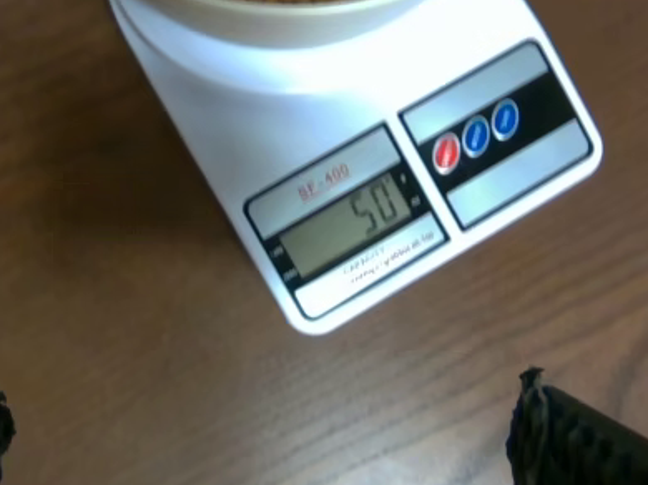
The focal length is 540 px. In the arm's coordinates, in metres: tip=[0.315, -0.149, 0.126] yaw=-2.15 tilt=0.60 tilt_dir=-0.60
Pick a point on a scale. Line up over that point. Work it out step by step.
Scale: at (382, 142)
Spot straight below the gripper: (256, 351)
Offset right in the picture ≈ 0.049 m
Offset up in the picture ≈ 0.084 m
Picture right, in the arm's axes = (cos(yaw), sin(yaw)) = (cos(-2.15), sin(-2.15)) = (-0.547, -0.837)
Picture up, in the arm's axes = (-sin(yaw), cos(yaw)) = (0.837, -0.547)
Move = offset right × picture right + offset up × picture up = 0.049 × (-0.547, -0.837) + 0.084 × (0.837, -0.547) = (0.044, -0.087) m
New position = tip + move = (0.315, -0.149) + (0.044, -0.087) = (0.359, -0.236) m
Length of the move = √(0.044² + (-0.087)²) = 0.097 m
Already lined up (within 0.02 m)? 0.097 ≥ 0.02, so no
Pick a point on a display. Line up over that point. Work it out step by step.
Display: at (371, 208)
Spot straight below the gripper: (256, 351)
Offset right in the picture ≈ 0.045 m
Offset up in the picture ≈ 0.058 m
Picture right, in the arm's axes = (cos(yaw), sin(yaw)) = (cos(-2.15), sin(-2.15)) = (-0.547, -0.837)
Picture up, in the arm's axes = (-sin(yaw), cos(yaw)) = (0.837, -0.547)
Move = offset right × picture right + offset up × picture up = 0.045 × (-0.547, -0.837) + 0.058 × (0.837, -0.547) = (0.024, -0.069) m
New position = tip + move = (0.315, -0.149) + (0.024, -0.069) = (0.339, -0.218) m
Length of the move = √(0.024² + (-0.069)²) = 0.073 m
Already lined up (within 0.02 m)? 0.073 ≥ 0.02, so no
